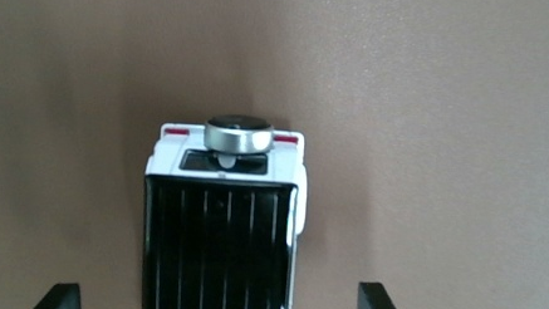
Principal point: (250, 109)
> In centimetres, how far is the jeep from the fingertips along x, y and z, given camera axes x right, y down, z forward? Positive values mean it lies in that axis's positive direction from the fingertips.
[0.3, -1.7, -3.2]
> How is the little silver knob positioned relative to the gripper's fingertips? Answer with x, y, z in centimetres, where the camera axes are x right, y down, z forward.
[0.7, -5.5, -2.4]
